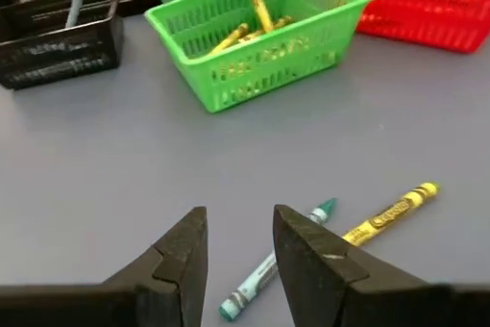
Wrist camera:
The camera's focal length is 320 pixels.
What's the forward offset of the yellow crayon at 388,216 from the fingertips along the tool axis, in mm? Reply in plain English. Only counting the approach direction, the yellow crayon at 388,216 is forward of the fingertip plane by 54 millimetres.
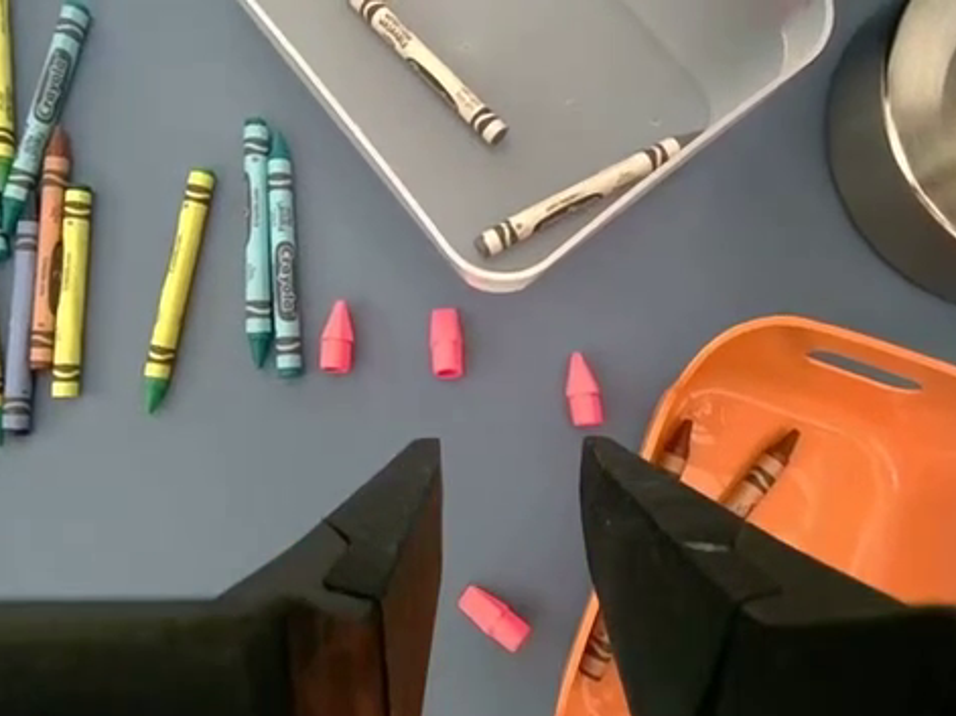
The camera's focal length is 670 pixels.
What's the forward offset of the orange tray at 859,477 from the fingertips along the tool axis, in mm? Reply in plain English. Only counting the approach direction, the orange tray at 859,477 is forward of the fingertip plane by 100 millimetres.
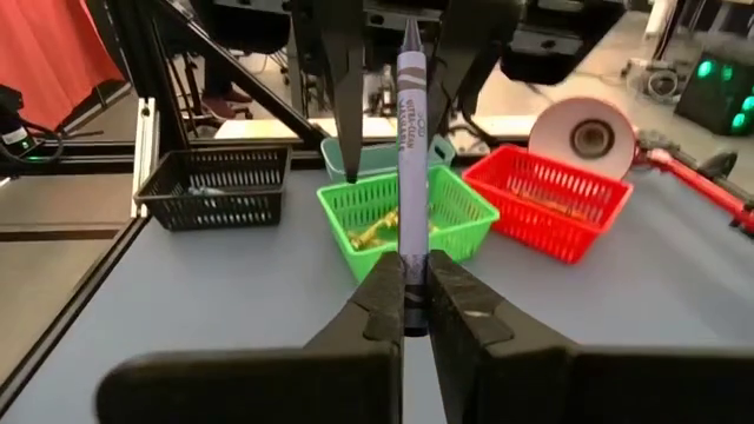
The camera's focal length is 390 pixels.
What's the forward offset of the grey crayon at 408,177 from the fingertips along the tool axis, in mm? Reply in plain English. Only counting the approach direction, the grey crayon at 408,177 is forward of the fingertip plane by 8 millimetres.
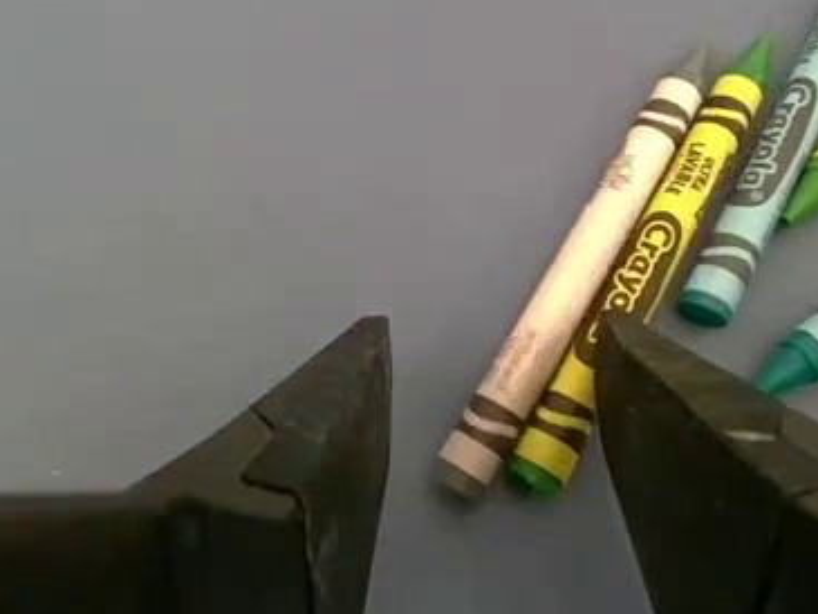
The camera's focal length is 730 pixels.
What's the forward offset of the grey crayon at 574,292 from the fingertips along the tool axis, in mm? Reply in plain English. Only counting the approach direction, the grey crayon at 574,292 is forward of the fingertip plane by 9 millimetres.
